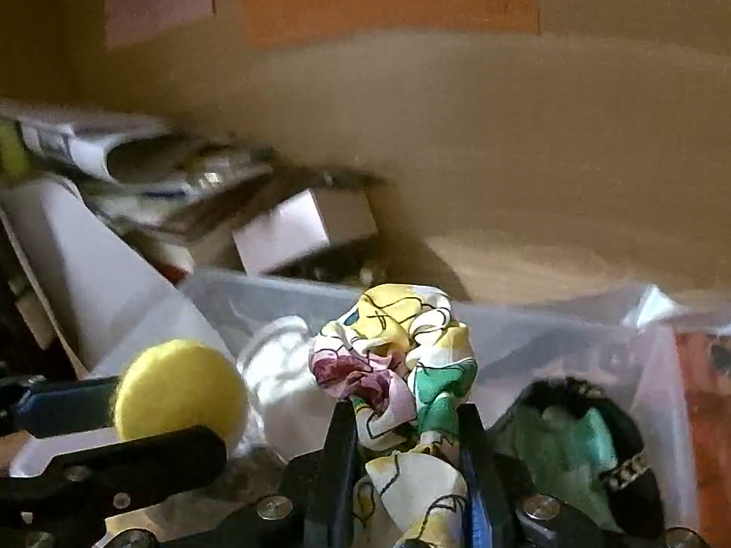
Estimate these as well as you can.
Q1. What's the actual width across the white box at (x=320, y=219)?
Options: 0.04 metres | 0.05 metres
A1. 0.04 metres

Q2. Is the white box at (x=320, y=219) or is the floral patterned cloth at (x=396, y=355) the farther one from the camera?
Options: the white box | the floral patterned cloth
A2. the white box

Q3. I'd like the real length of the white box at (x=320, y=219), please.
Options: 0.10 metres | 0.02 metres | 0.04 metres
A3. 0.10 metres

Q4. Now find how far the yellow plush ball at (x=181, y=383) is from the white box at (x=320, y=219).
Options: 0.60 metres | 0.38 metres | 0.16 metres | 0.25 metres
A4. 0.16 metres

